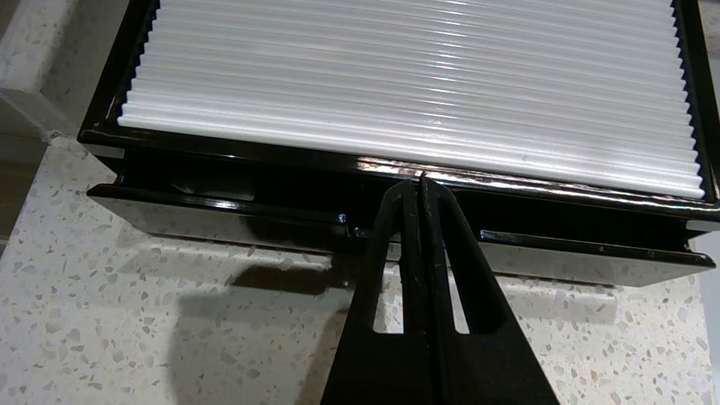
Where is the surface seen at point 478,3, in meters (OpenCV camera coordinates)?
(0.045, -0.076, 0.171)

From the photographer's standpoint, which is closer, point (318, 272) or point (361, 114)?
point (361, 114)

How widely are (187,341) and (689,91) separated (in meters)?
0.216

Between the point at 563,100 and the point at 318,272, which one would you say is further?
the point at 318,272

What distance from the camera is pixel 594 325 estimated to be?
192 millimetres

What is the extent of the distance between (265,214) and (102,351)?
97 mm

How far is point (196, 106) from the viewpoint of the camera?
149 mm

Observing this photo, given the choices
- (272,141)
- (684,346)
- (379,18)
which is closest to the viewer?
(272,141)

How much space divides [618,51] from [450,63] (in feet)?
0.216

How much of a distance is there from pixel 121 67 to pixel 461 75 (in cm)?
11.4

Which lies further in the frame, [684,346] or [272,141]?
[684,346]

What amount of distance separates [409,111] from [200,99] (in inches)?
2.71

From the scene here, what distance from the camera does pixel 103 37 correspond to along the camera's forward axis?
21.7 cm

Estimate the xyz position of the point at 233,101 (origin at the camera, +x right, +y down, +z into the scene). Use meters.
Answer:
(-0.041, -0.033, 0.150)

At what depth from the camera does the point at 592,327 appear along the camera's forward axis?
0.628 feet

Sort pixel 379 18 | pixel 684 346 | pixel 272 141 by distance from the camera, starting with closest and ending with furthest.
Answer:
pixel 272 141 → pixel 379 18 → pixel 684 346

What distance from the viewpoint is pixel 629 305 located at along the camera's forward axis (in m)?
0.195

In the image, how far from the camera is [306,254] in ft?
0.653

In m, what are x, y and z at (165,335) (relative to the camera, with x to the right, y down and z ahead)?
(-0.080, 0.055, 0.184)

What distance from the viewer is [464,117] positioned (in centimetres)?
15.1

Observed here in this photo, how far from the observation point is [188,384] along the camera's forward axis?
17.8 centimetres

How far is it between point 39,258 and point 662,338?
0.273m

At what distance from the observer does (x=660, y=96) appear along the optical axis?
158 mm
